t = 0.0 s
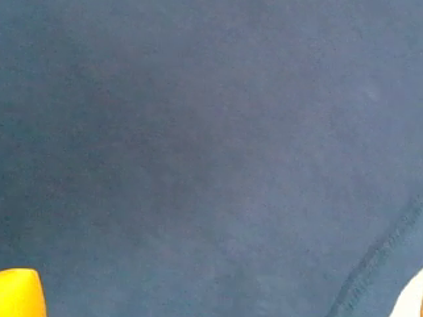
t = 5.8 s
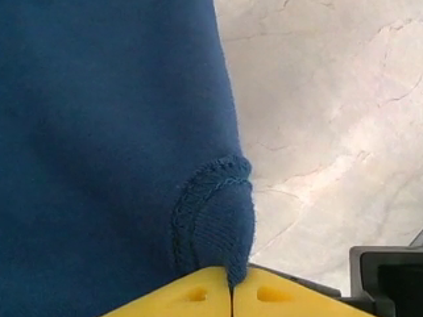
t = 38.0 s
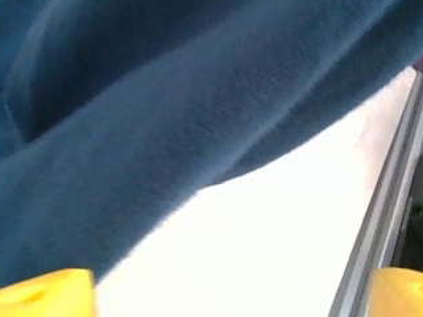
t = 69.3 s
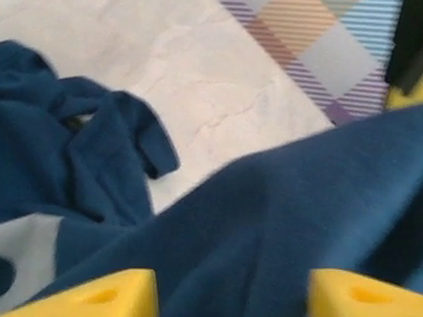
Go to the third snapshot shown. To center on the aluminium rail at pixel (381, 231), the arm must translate right.
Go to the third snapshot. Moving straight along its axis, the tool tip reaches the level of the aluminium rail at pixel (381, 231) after 11 inches.
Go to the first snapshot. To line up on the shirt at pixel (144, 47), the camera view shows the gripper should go up.
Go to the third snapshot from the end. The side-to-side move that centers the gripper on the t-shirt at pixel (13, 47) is 4 inches to the left.
